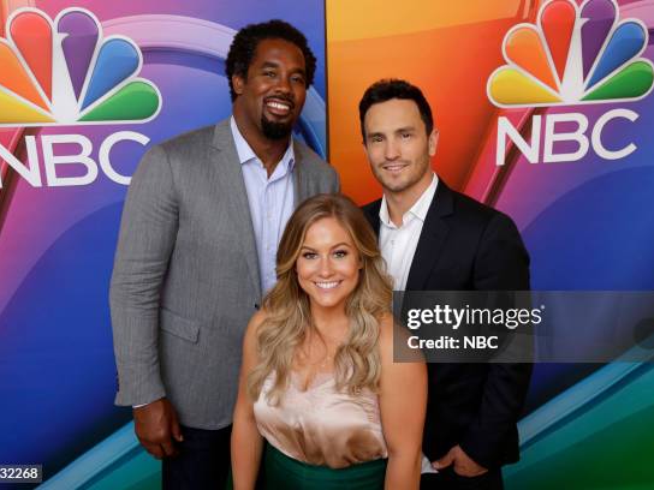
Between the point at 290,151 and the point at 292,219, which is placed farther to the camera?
the point at 290,151

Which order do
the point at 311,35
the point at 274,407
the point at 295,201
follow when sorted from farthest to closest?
1. the point at 311,35
2. the point at 295,201
3. the point at 274,407

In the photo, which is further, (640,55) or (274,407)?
(640,55)

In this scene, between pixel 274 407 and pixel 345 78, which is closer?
pixel 274 407

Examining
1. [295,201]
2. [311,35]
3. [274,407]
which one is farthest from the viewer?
[311,35]

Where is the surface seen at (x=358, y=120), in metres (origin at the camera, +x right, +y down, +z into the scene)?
(0.14, -0.53, 2.77)

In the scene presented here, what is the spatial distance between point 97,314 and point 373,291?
153 cm

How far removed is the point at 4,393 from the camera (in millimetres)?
2869

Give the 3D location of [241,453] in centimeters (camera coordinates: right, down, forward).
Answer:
(-26, 62, 192)

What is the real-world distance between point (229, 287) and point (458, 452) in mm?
869

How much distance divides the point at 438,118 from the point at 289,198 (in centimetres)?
95

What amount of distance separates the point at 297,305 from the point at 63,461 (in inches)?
69.2

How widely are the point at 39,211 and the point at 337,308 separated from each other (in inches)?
63.1

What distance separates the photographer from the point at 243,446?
191 centimetres

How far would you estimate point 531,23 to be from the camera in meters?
2.73

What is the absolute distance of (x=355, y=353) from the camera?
1.76 metres

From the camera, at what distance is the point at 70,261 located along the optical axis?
2.82m

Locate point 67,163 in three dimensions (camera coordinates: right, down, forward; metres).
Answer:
(-1.11, -0.35, 2.76)

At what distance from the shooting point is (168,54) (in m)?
2.71

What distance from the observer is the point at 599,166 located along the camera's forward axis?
2.84 metres

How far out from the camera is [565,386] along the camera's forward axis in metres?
3.01

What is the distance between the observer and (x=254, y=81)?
211 centimetres

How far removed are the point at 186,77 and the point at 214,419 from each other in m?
1.43
